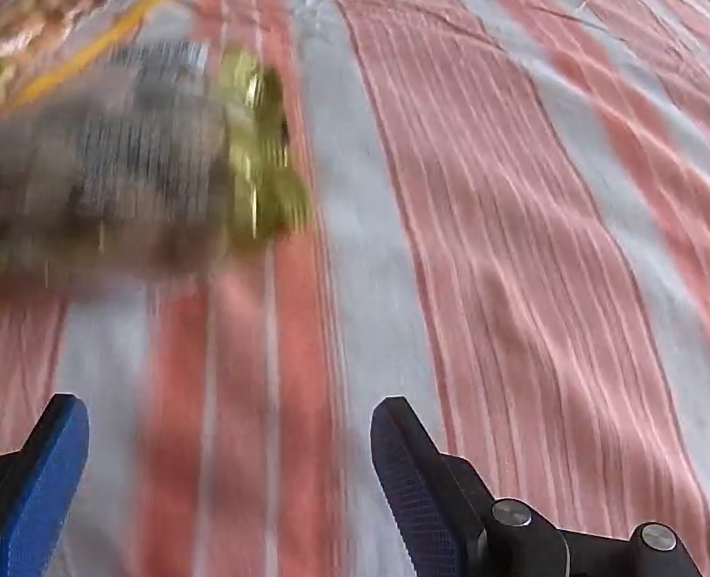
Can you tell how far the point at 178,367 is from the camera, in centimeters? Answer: Roughly 12.8 cm.
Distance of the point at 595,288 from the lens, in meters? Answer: I'd estimate 0.157 m.
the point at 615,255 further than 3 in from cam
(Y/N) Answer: Y
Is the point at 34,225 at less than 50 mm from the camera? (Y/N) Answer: N
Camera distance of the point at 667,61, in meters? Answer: Estimated at 0.262 m.
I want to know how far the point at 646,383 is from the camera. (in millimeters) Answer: 139 mm from the camera.
